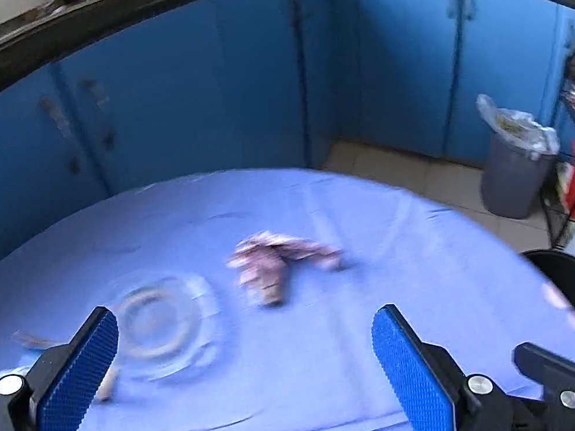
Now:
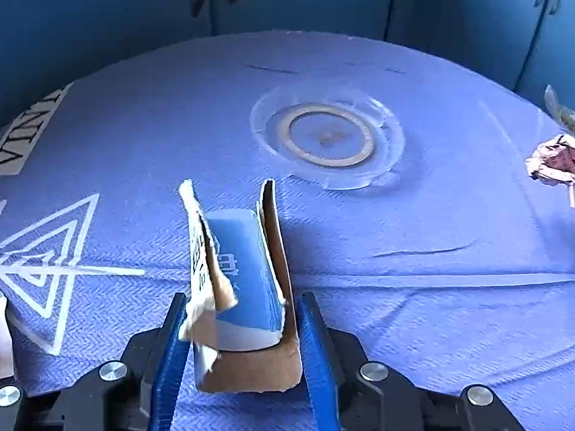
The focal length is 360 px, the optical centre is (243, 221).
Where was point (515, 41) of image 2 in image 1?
[438, 59]
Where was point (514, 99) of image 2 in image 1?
[372, 192]
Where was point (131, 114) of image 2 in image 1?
[15, 317]
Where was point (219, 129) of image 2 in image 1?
[68, 330]
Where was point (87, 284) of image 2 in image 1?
out of view
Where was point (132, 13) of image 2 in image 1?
[16, 200]
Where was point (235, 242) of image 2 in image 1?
out of view
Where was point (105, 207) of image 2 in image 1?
hidden
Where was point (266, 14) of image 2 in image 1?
[150, 143]
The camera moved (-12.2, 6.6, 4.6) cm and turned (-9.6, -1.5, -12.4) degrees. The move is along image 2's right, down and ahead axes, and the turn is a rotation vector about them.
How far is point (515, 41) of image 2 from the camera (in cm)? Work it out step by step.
Match in image 1: (438, 59)
Lens distortion: too large to triangulate
Depth by eye ~ 86.4 cm
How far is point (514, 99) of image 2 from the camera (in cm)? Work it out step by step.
Match in image 1: (372, 192)
Lens distortion: too large to triangulate
Depth by eye ~ 25.1 cm
